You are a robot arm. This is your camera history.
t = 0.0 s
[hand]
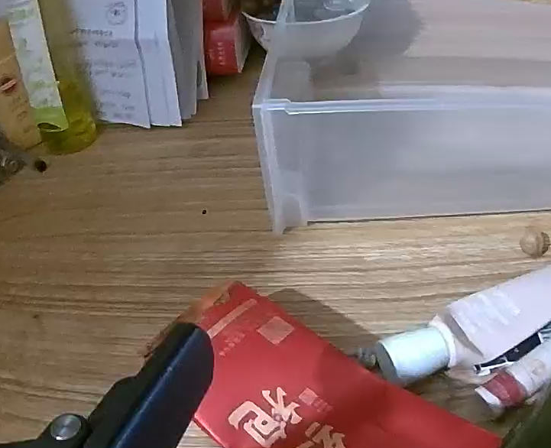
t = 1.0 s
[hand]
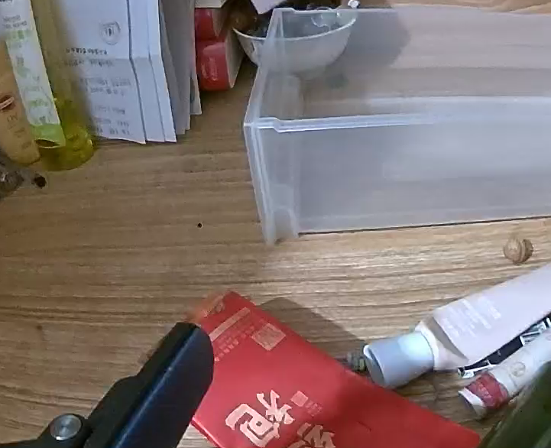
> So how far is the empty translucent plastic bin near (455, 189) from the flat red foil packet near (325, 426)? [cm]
As the crow flies, the empty translucent plastic bin near (455, 189) to the flat red foil packet near (325, 426) is 14.5 cm.
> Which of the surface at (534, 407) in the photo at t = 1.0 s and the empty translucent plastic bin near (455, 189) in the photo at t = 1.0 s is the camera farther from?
Between the surface at (534, 407) in the photo at t = 1.0 s and the empty translucent plastic bin near (455, 189) in the photo at t = 1.0 s, the greater distance from the camera belongs to the empty translucent plastic bin near (455, 189) in the photo at t = 1.0 s.
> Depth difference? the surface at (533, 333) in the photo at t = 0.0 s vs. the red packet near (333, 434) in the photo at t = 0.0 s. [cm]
The additional distance from the camera to the surface at (533, 333) in the photo at t = 0.0 s, beyond the red packet near (333, 434) in the photo at t = 0.0 s, is 3.3 cm.
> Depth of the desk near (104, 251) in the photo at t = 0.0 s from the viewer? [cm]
The desk near (104, 251) in the photo at t = 0.0 s has a depth from the camera of 25.7 cm.
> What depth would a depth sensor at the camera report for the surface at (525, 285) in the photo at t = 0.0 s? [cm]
The z-distance from the camera to the surface at (525, 285) in the photo at t = 0.0 s is 18.9 cm.
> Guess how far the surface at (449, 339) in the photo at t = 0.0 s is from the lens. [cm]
The camera's distance to the surface at (449, 339) in the photo at t = 0.0 s comes out to 16.9 cm.
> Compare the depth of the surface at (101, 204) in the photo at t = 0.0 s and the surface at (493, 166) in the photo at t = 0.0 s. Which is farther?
Out of the surface at (101, 204) in the photo at t = 0.0 s and the surface at (493, 166) in the photo at t = 0.0 s, the one further from the camera is the surface at (101, 204) in the photo at t = 0.0 s.
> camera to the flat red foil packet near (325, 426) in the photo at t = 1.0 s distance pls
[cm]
In camera coordinates, the flat red foil packet near (325, 426) in the photo at t = 1.0 s has a depth of 15.1 cm.
